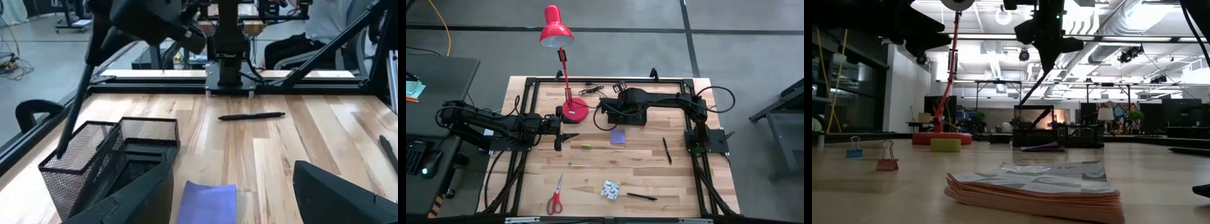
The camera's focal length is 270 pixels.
lens-to-spot at (x=122, y=110) distance	64.9 cm
depth of the spot at (x=361, y=28)	58.4 cm
the spot at (x=312, y=68) observed depth	64.2 cm
the spot at (x=155, y=172) distance to camera	9.4 cm
the spot at (x=201, y=127) distance to camera	56.0 cm
nearer of the spot at (x=365, y=90) and the spot at (x=238, y=203)	the spot at (x=238, y=203)
distance between the spot at (x=201, y=127) and the spot at (x=122, y=110)	20.8 cm
